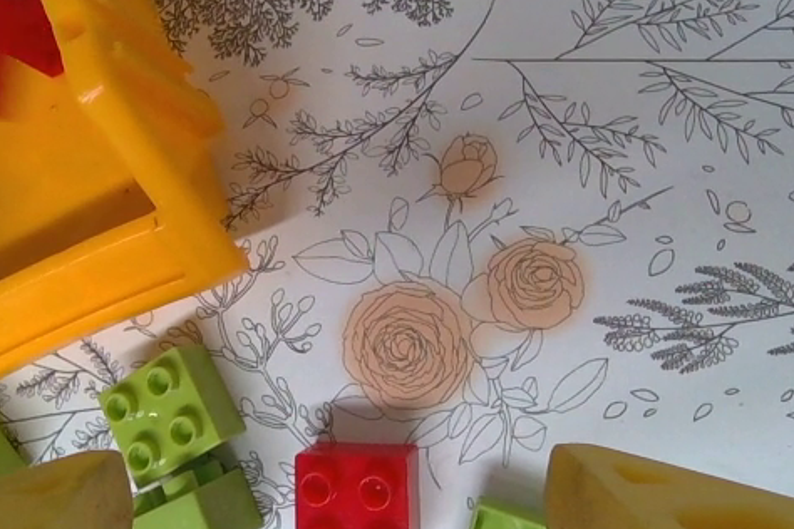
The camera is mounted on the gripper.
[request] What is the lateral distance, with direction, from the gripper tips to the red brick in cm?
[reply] right by 0.6
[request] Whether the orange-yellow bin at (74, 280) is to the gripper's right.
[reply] no
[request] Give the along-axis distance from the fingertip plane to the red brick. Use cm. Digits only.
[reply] 5.7
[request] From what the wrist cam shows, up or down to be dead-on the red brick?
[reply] down
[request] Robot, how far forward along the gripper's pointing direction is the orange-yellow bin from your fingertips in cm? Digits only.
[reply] 9.0
